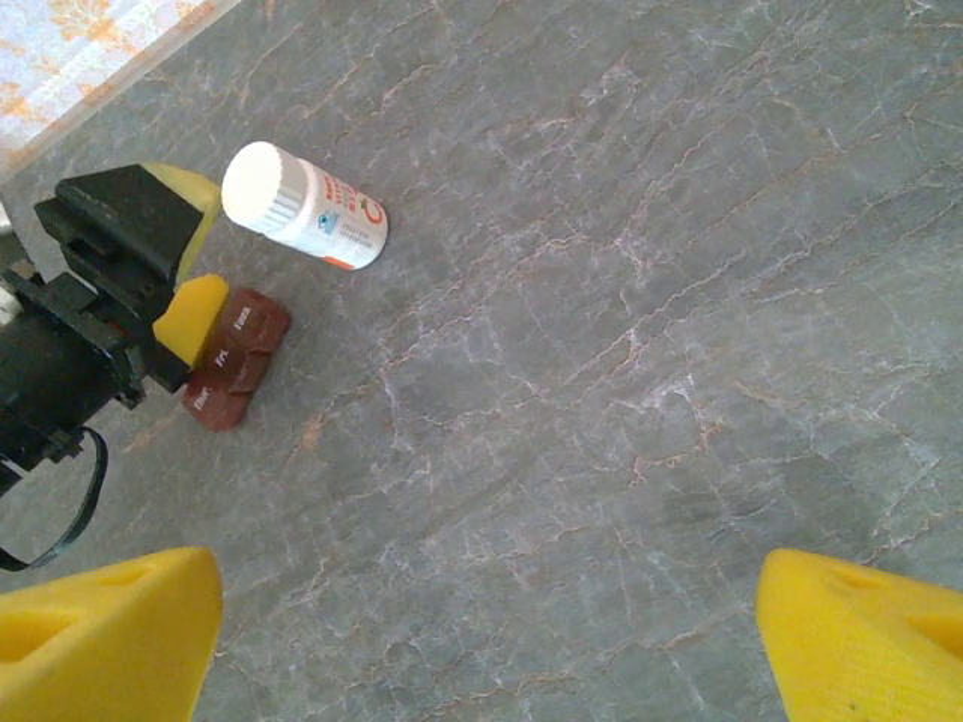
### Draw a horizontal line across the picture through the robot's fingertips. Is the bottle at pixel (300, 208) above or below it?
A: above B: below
A: above

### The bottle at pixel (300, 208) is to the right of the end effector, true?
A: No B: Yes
A: No

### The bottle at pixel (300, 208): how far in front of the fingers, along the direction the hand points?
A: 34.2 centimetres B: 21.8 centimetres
B: 21.8 centimetres

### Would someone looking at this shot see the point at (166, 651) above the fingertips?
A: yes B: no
B: no

